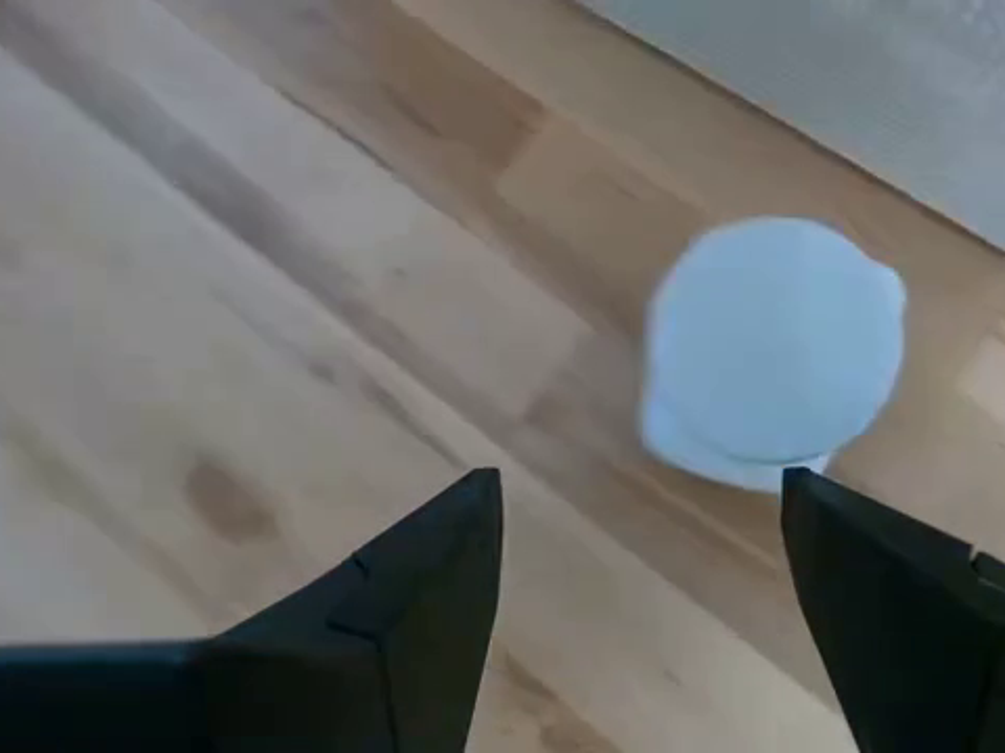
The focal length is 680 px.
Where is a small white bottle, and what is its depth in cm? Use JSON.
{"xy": [773, 327], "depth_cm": 11.0}
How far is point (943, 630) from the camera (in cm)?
6.6
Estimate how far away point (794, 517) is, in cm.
10.1
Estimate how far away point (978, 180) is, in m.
0.156
